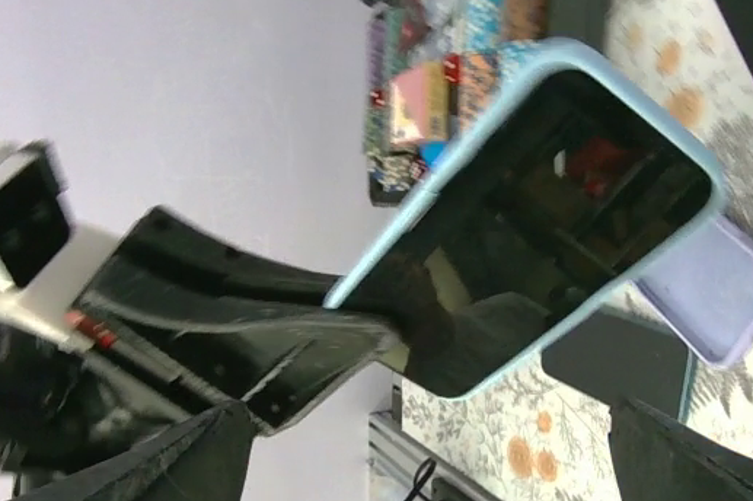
Operator: What's the along-axis gap between the gripper tips and the phone at (551, 216)?
Robot: 7.4 cm
Operator: Is the phone at (551, 216) to the gripper's left or to its right?
Robot: right
